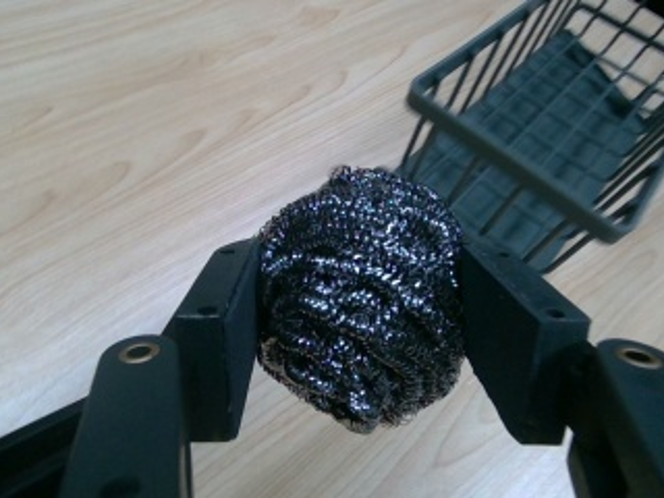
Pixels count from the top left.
The steel wool scourer measures 4.1 centimetres across.
Measured end to end, the steel wool scourer is approximately 6.1 centimetres.
Of the basket and the steel wool scourer, the more distant from the viewpoint is the basket.
